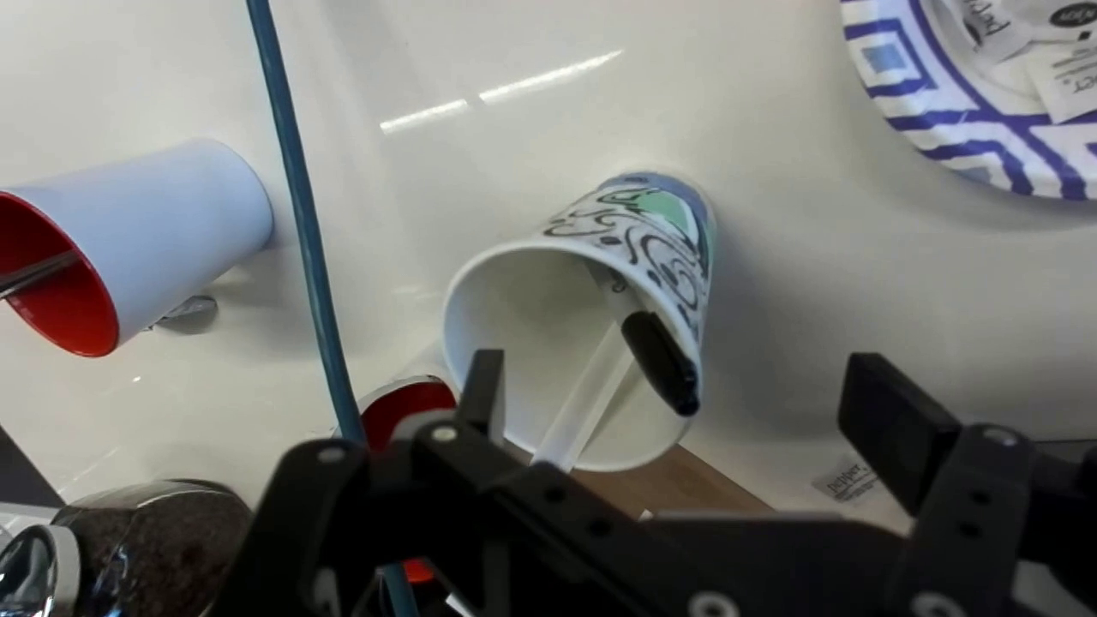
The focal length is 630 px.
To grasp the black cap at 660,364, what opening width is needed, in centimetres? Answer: About 1.3 cm.
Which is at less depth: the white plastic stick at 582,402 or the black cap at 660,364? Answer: The black cap.
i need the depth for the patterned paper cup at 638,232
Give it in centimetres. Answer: About 20.1 cm.
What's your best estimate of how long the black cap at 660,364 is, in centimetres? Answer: About 3.6 cm.
